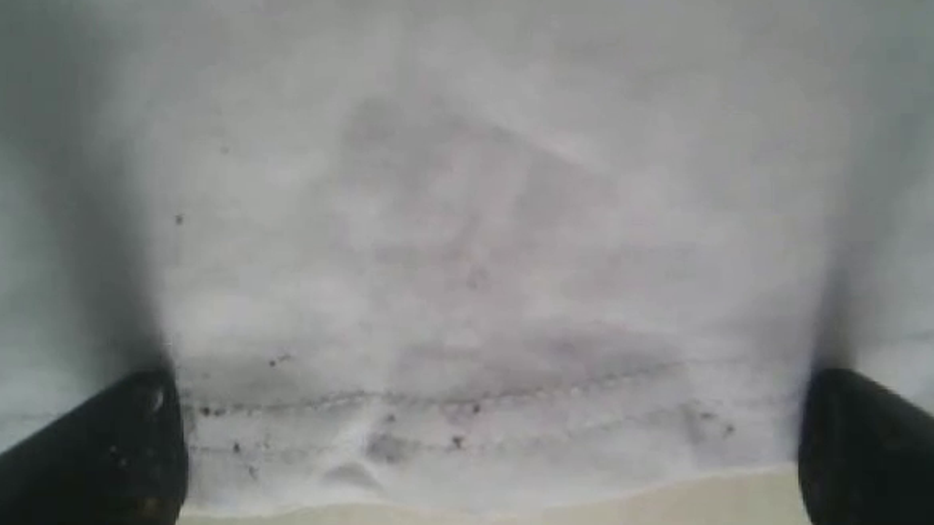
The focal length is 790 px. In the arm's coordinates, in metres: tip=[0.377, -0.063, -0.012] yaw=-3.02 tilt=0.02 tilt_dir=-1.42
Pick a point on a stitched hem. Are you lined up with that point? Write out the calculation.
Stitched hem: pixel (462, 417)
Spot straight below the gripper: (499, 424)
Gap right in the picture ~ -0.006 m
Gap up in the picture ~ 0.002 m
Picture right, in the arm's axes = (cos(yaw), sin(yaw)) = (cos(-3.02), sin(-3.02)) = (-0.993, -0.121)
Picture up, in the arm's axes = (-sin(yaw), cos(yaw)) = (0.121, -0.993)
Move = gap right * picture right + gap up * picture up = -0.006 * (-0.993, -0.121) + 0.002 * (0.121, -0.993) = (0.006, -0.001) m
Target = tip + move = (0.377, -0.063) + (0.006, -0.001) = (0.383, -0.064) m
Distance to move = sqrt(0.006**2 + (-0.001)**2) = 0.006 m
Lined up (within 0.02 m)? 0.006 < 0.02, so yes
